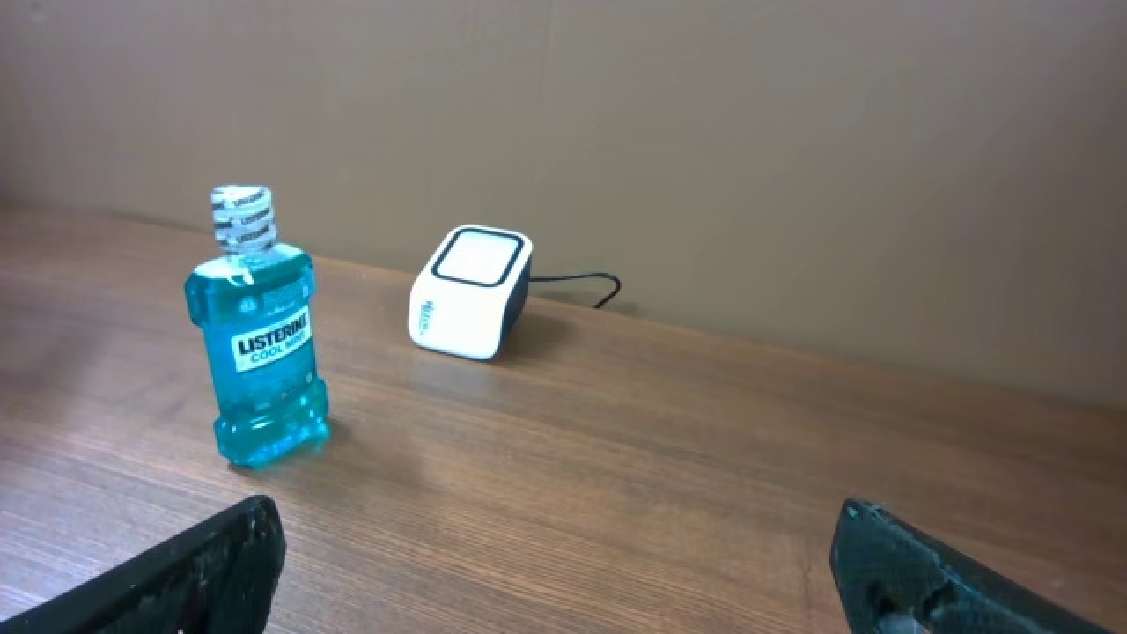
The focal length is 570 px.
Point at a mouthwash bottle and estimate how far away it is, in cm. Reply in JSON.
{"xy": [249, 289], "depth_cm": 32.4}
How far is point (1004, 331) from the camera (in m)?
0.570
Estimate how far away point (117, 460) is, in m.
0.362
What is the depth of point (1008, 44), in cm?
48.1
